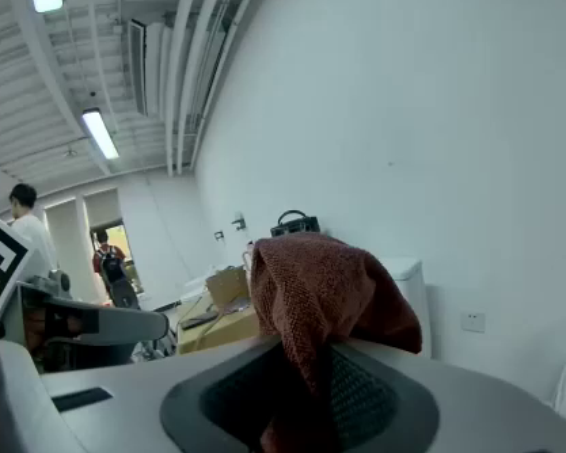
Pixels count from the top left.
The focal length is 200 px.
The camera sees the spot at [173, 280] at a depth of 3.55 m.
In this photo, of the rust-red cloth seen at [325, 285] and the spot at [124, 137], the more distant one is the spot at [124, 137].
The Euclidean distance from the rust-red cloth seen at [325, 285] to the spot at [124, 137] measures 3.72 m.
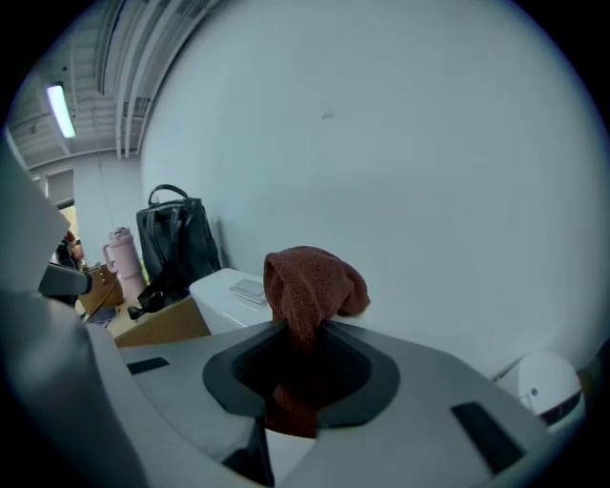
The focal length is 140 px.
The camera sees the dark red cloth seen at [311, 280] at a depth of 0.10 m.
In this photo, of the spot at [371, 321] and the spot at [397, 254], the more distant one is the spot at [371, 321].
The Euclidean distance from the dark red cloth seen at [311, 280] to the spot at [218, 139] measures 0.60 m.
